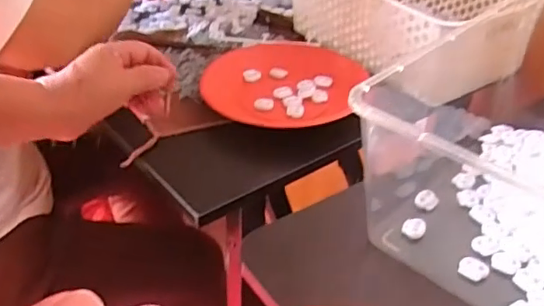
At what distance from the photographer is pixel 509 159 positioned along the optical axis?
0.580 m

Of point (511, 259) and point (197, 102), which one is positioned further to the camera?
point (197, 102)

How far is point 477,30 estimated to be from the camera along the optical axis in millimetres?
633

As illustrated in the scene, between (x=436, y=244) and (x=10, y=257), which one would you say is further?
(x=10, y=257)

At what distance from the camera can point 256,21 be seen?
0.862m

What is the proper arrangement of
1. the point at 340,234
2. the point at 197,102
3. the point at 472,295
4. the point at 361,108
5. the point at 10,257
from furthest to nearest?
the point at 10,257 > the point at 197,102 > the point at 340,234 > the point at 472,295 > the point at 361,108

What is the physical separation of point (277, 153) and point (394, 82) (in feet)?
0.545

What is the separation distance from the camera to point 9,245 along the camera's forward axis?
76.5 centimetres

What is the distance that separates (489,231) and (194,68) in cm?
41.7

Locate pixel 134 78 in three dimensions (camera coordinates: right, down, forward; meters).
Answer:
(-0.125, -0.067, 0.519)

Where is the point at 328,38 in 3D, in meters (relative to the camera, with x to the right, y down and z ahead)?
(0.076, -0.156, 0.777)

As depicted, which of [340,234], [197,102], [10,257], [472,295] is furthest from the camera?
[10,257]

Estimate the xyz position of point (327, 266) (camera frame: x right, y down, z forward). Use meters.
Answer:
(0.048, 0.099, 0.498)

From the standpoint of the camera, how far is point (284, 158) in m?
0.688

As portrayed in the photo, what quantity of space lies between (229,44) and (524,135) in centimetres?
40.2

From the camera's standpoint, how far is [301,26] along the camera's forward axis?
0.821m

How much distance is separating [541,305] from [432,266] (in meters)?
0.086

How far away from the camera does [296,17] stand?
2.711 feet

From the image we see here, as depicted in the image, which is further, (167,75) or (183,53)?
(183,53)

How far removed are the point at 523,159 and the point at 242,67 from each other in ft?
1.138

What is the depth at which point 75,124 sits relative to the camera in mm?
502

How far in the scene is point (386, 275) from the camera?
1.579 ft

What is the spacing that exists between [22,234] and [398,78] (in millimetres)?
536
